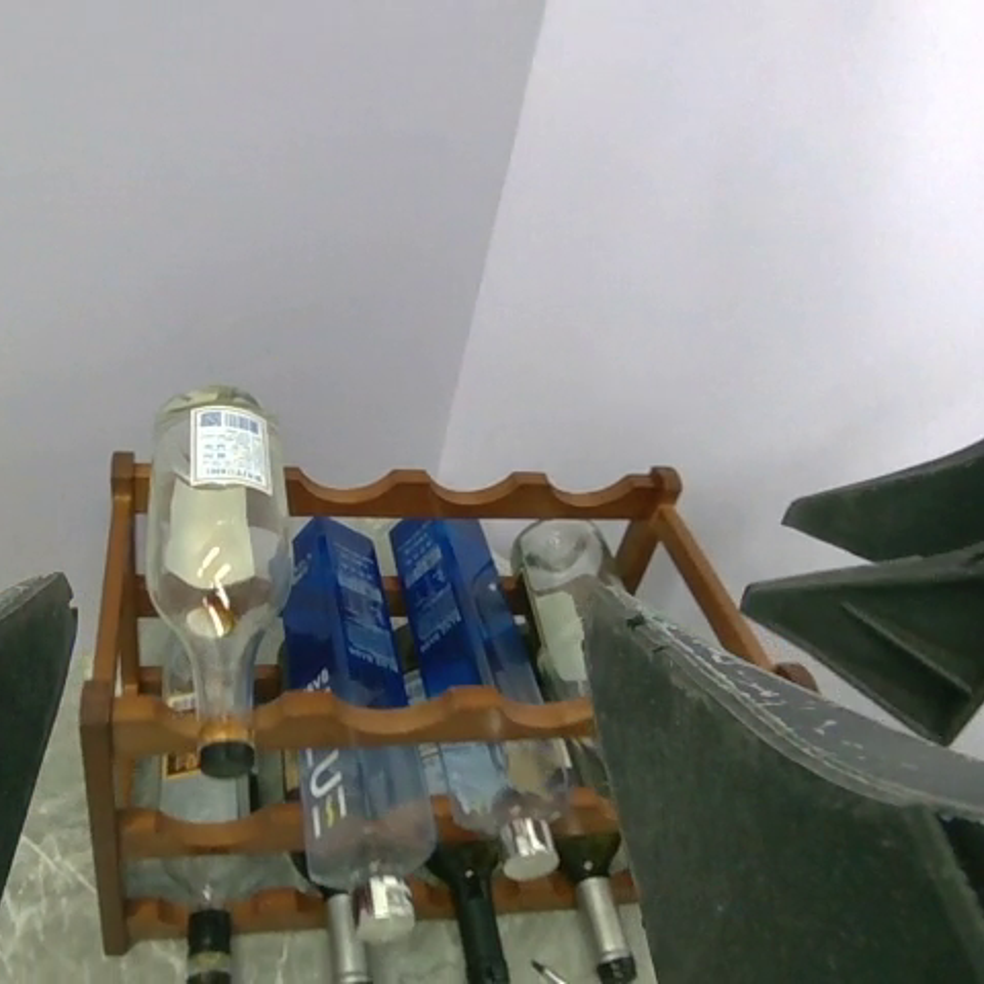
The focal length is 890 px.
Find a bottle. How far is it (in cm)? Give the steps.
Location: (216, 493)
Edge pixels: (146, 582), (288, 582)
Apparent size = 288 - 146 = 142 px
Real size: about 8.5 cm
Distance from the camera = focal length * real size / apparent size = 890 * 8.5 / 142 = 53.3 cm
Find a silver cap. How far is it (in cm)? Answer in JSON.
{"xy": [525, 835], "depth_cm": 53.1}
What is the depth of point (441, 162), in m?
0.803
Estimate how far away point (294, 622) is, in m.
0.647
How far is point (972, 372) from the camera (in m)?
0.629
